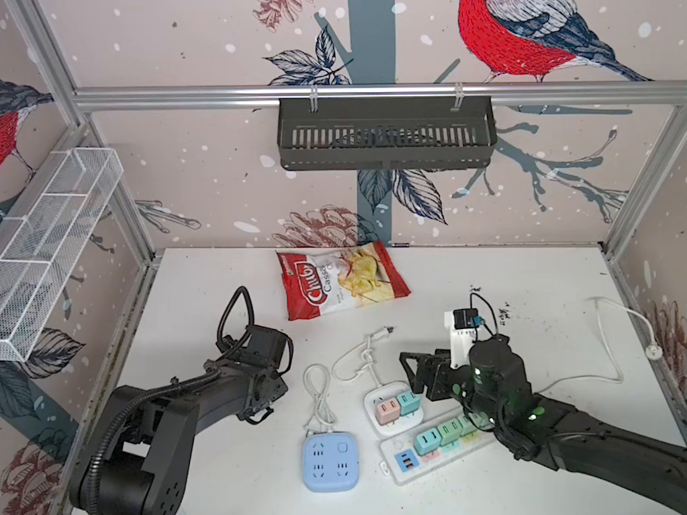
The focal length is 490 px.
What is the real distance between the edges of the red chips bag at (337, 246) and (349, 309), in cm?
16.2
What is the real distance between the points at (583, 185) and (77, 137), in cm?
109.1
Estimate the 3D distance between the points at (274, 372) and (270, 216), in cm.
46.3
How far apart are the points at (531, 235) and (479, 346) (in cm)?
68.5
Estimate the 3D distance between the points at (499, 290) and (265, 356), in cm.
62.2
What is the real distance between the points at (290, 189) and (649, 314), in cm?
88.1
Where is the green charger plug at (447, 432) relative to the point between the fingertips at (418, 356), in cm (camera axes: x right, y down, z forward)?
5.2, 13.4, 0.3
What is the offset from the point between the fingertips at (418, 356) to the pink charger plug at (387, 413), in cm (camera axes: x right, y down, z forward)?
-5.2, 10.6, 2.9
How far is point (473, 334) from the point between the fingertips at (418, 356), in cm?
13.7
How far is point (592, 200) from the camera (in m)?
1.175
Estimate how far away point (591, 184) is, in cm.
113.8
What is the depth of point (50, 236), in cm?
83.2
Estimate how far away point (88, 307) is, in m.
1.038
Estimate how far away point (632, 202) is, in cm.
114.2
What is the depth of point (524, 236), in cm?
126.3
